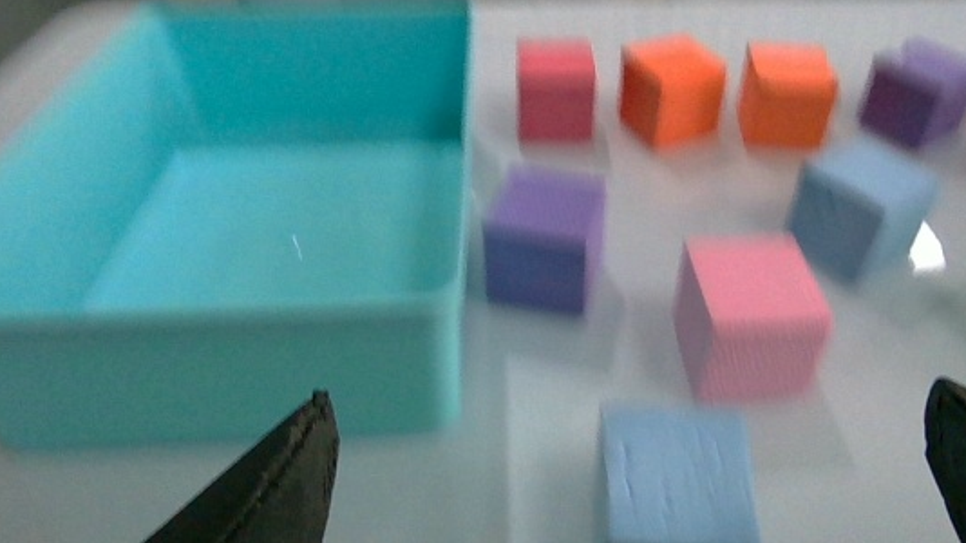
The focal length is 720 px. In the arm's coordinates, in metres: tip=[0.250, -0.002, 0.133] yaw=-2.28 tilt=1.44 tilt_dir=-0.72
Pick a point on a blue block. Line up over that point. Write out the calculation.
Blue block: pixel (679, 540)
Where the gripper would land: below the image
Error right in the image: about 0.049 m
Error up in the image: about 0.069 m
Image right, in the arm's axes = (cos(yaw), sin(yaw)) = (cos(-2.28), sin(-2.28)) = (-0.651, -0.759)
Image up, in the arm's axes = (-sin(yaw), cos(yaw)) = (0.759, -0.651)
Move = error right * image right + error up * image up = 0.049 * (-0.651, -0.759) + 0.069 * (0.759, -0.651) = (0.020, -0.082) m
Target = tip + move = (0.250, -0.002) + (0.020, -0.082) = (0.270, -0.084) m
Distance to move = sqrt(0.020^2 + (-0.082)^2) = 0.084 m
Lined up before moving (within 0.02 m)? 0.084 >= 0.02, so no
